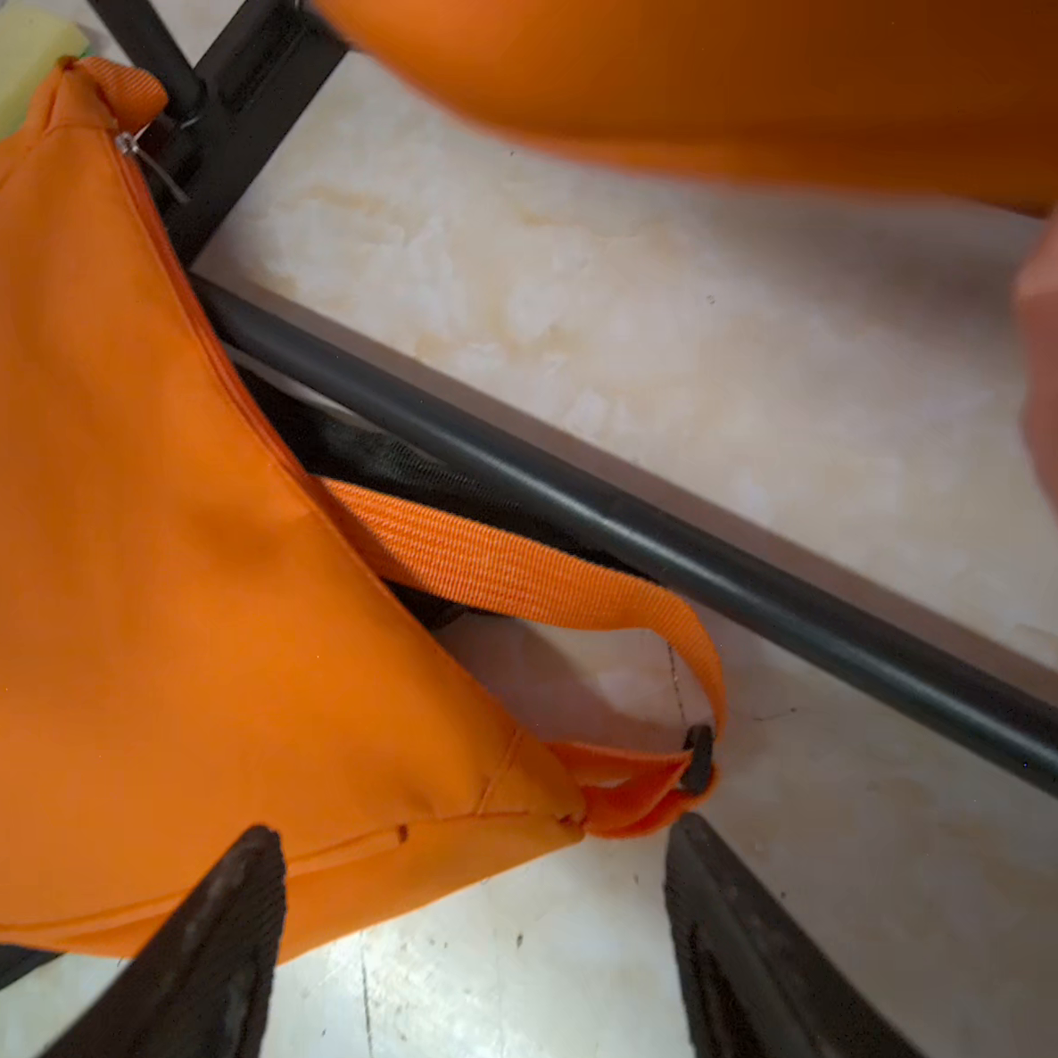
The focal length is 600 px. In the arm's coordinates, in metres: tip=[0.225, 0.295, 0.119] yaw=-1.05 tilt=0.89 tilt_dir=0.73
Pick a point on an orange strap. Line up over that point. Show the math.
Orange strap: at (480, 566)
Where the gripper would land: (539, 830)
Error right in the image ≈ -0.017 m
Error up in the image ≈ 0.069 m
Image right, in the arm's axes = (cos(yaw), sin(yaw)) = (cos(-1.05), sin(-1.05)) = (0.498, -0.867)
Image up, in the arm's axes = (-sin(yaw), cos(yaw)) = (0.867, 0.498)
Move = error right × image right + error up × image up = -0.017 × (0.498, -0.867) + 0.069 × (0.867, 0.498) = (0.051, 0.049) m
Target = tip + move = (0.225, 0.295) + (0.051, 0.049) = (0.276, 0.344) m
Distance to move = √(0.051² + 0.049²) = 0.071 m
Lined up before moving (within 0.02 m)? 0.071 ≥ 0.02, so no
